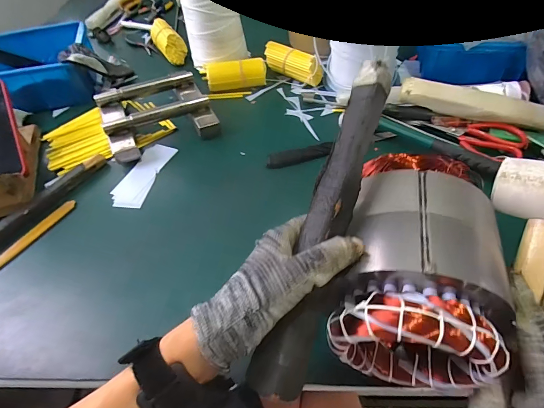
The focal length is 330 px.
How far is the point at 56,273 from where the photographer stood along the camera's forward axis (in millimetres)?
426

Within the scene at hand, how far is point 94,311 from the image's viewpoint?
0.397 metres

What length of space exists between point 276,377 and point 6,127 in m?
0.546

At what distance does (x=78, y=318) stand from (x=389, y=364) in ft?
1.139

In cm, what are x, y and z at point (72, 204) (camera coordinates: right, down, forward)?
(-29.8, 0.0, 50.7)

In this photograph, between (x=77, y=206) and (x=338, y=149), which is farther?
(x=77, y=206)

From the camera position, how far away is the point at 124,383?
0.221 meters

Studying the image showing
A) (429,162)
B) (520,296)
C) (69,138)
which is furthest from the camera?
(69,138)

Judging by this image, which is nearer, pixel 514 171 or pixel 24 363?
pixel 514 171

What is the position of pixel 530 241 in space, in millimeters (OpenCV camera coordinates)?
(232, 33, 282)

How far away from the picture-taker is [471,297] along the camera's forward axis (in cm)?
24.6

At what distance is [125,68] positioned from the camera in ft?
2.412

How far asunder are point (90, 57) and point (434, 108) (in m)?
0.626

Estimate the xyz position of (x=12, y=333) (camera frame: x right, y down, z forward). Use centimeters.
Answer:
(-29.3, 14.7, 38.7)

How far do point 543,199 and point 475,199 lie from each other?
54 mm

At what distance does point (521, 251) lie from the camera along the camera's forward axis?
0.936 ft

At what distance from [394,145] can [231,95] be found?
0.319 m

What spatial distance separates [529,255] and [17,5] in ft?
6.595

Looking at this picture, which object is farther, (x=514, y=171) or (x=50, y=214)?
(x=50, y=214)

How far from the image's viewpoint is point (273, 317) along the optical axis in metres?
0.230

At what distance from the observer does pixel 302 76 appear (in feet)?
2.117

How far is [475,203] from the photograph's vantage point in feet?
0.905

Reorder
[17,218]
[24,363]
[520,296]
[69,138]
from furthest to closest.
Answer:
[69,138], [17,218], [24,363], [520,296]
